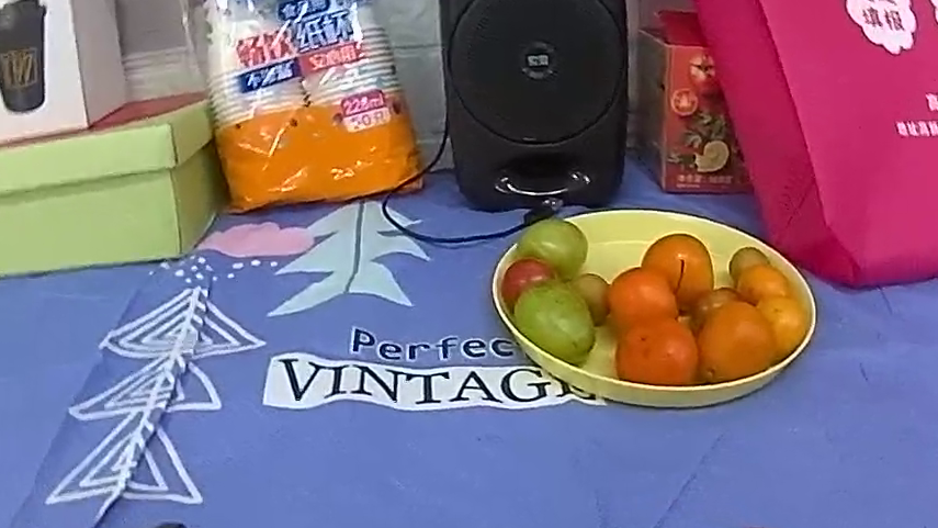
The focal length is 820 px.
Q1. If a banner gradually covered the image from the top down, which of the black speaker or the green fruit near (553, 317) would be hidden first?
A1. the black speaker

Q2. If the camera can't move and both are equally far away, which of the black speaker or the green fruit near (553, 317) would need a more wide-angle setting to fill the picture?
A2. the black speaker

